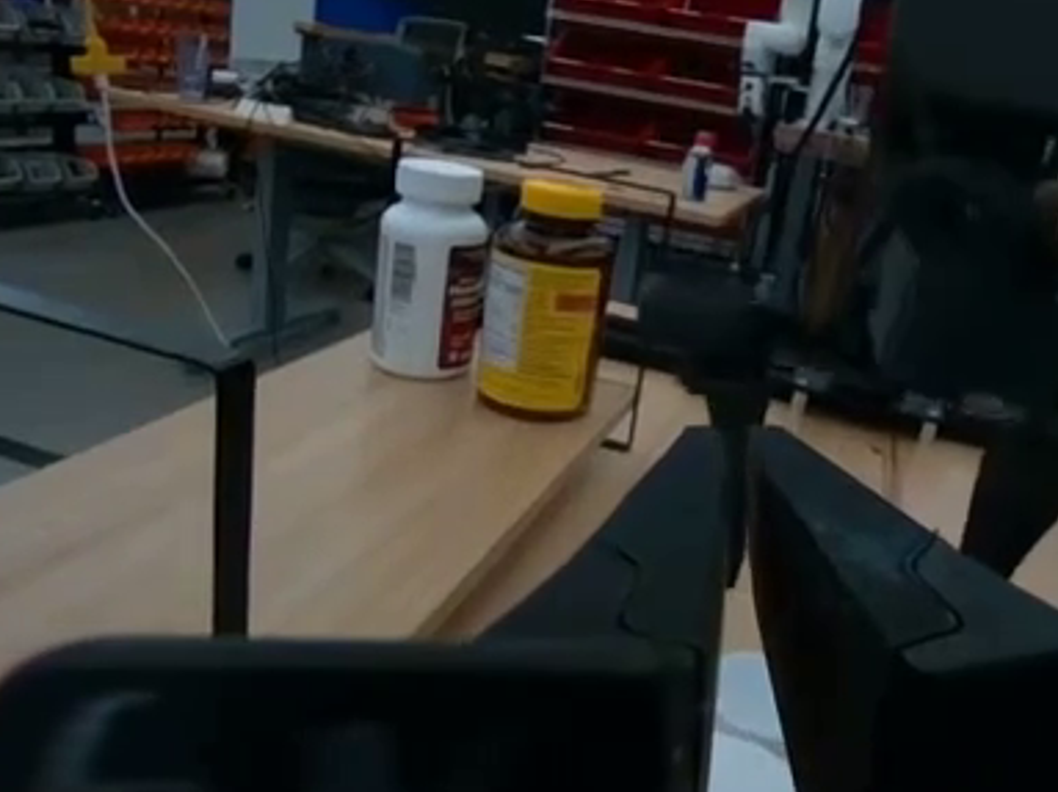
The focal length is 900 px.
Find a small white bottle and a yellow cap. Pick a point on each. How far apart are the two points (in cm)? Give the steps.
Small white bottle: at (429, 230), depth ≈ 52.7 cm
Yellow cap: at (553, 200), depth ≈ 50.1 cm
Offset across the image ≈ 7.8 cm
Depth offset = 52.7 − 50.1 = 2.6 cm
Distance = √(offset across the image² + depth offset²) = √(7.8² + 2.6²) = 8.2 cm
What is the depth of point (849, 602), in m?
0.068
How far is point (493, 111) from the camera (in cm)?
338.8
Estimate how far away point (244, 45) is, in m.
4.717
